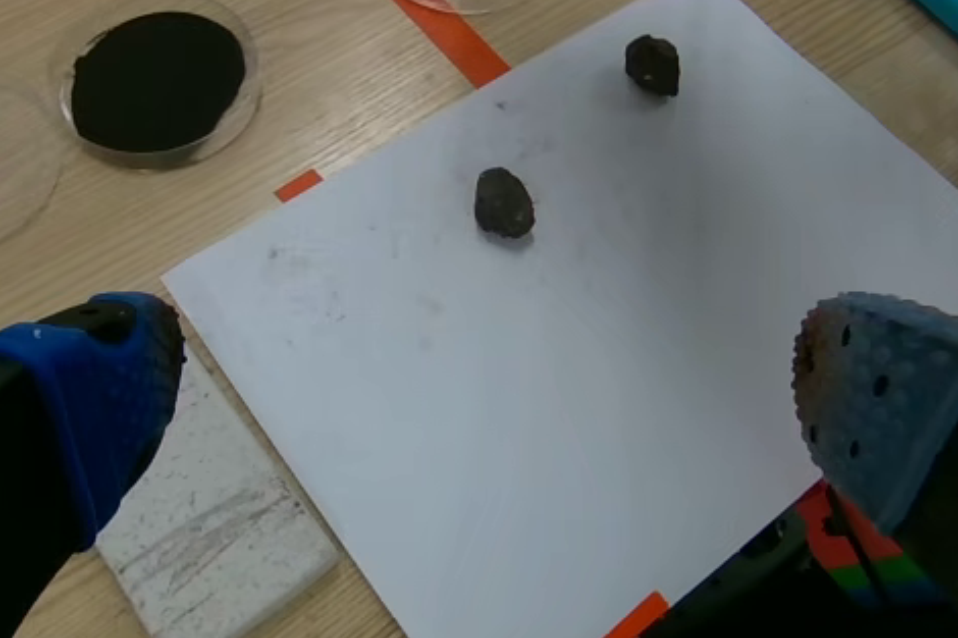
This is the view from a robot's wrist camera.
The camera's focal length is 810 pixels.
> What does the white paper measure across? Tell me briefly.
Something like 8.4 in.
> Checking: how far is the white paper from my camera right now? Answer in a sentence.
I'd say 12.2 in.
